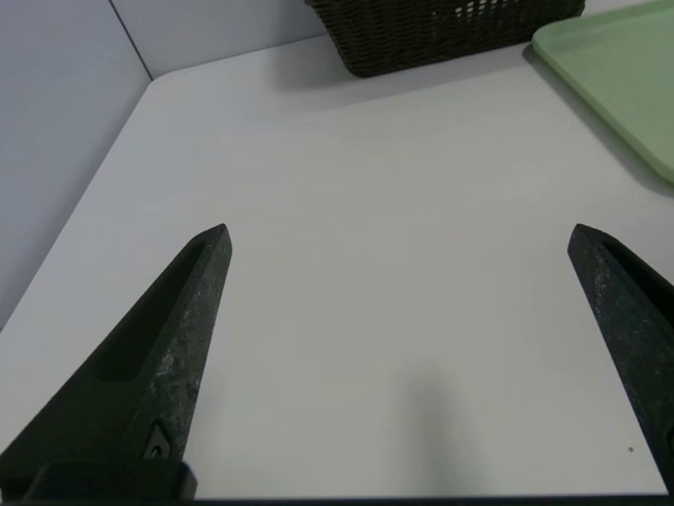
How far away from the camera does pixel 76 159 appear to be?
1.451 ft

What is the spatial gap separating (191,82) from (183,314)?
0.535 metres

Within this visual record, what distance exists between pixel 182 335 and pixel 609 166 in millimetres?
297

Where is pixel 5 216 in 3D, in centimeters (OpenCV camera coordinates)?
(-25.1, -2.8, 35.6)

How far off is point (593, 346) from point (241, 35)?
0.547m

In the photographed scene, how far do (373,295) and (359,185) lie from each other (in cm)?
10.6

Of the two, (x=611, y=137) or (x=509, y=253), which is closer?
(x=509, y=253)

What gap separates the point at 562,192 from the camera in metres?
0.280

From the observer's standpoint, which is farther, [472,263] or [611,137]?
[611,137]

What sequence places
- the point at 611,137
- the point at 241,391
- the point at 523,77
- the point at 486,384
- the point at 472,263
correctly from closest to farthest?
1. the point at 486,384
2. the point at 241,391
3. the point at 472,263
4. the point at 611,137
5. the point at 523,77

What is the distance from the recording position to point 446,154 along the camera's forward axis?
0.336 m

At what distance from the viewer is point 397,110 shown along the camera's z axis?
1.304ft

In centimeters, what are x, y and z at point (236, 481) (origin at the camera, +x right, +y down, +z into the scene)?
(-4.5, 10.3, 20.7)

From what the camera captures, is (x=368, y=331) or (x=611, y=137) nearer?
(x=368, y=331)

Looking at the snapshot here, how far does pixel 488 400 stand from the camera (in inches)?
7.95

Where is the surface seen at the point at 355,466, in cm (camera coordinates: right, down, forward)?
(0.8, 9.3, 19.8)

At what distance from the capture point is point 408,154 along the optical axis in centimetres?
34.7

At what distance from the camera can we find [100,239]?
0.366 metres

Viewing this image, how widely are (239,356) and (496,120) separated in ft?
0.858

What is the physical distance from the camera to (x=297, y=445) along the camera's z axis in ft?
0.691

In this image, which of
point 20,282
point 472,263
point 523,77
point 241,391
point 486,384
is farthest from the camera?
point 523,77

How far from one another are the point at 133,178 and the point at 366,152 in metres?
0.216

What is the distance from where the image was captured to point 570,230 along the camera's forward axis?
10.15 inches
